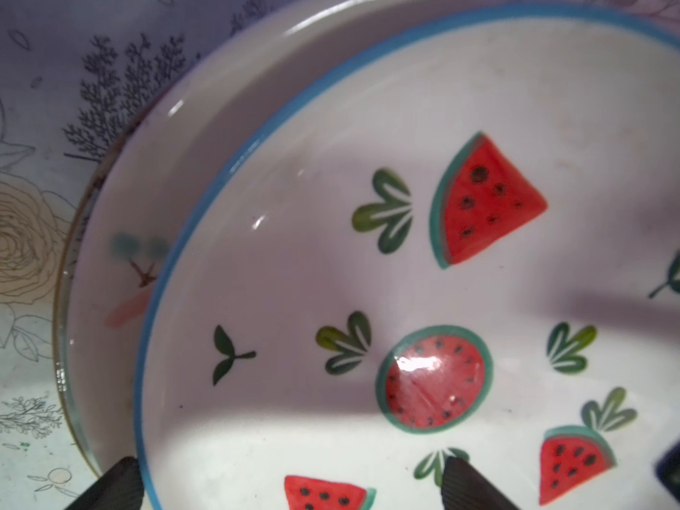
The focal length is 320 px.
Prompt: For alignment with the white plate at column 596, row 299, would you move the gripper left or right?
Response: Right

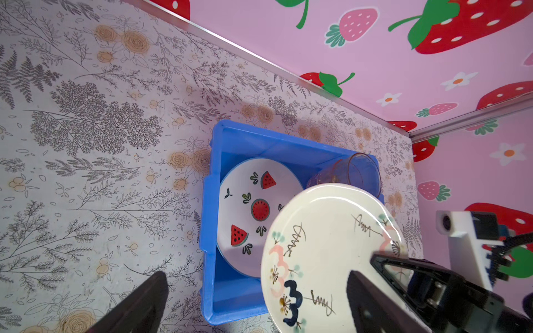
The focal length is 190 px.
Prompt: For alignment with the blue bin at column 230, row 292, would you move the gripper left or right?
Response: Left

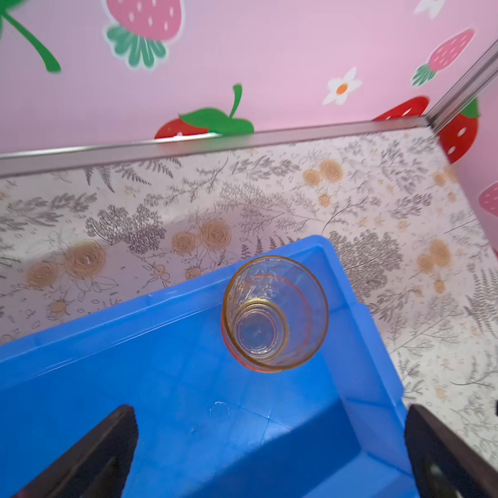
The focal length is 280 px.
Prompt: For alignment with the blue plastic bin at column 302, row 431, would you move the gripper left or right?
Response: Right

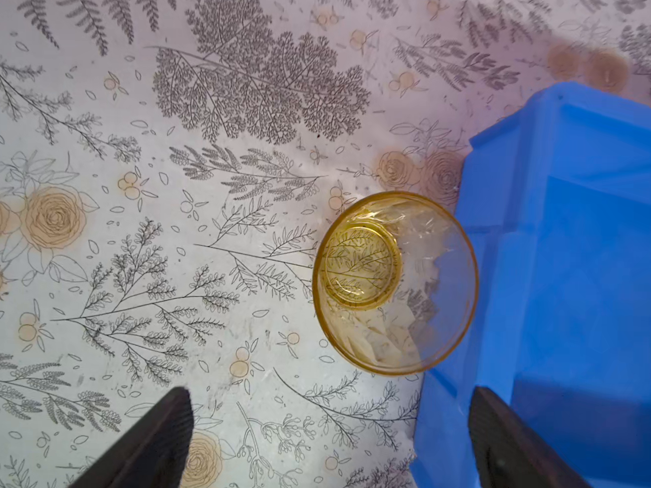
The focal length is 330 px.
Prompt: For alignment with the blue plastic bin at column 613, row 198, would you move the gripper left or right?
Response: Right

